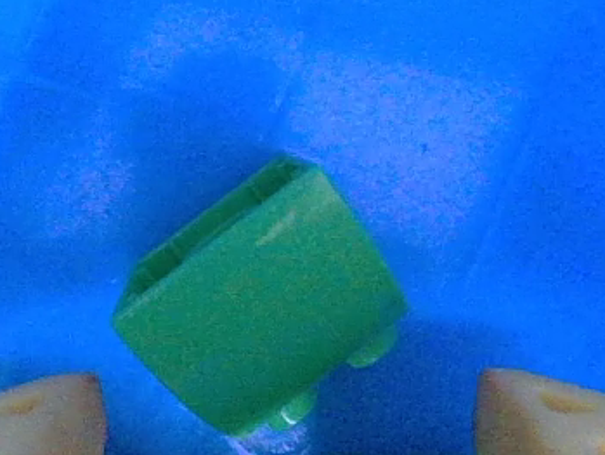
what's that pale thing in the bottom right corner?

it looks like one of the gripper's fingertips.

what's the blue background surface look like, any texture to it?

grainy with paler, purplish patches

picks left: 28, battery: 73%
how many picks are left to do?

28 picks

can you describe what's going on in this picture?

a green toy brick lies at an angle on a bright blue surface, with its hollow side facing the upper left and its studs facing the lower right. two pale gripper fingertips poke in from the bottom corners, and the image looks grainy.

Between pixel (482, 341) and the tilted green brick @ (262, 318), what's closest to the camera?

tilted green brick @ (262, 318)

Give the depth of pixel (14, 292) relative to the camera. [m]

0.11

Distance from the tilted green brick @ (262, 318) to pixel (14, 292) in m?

0.04

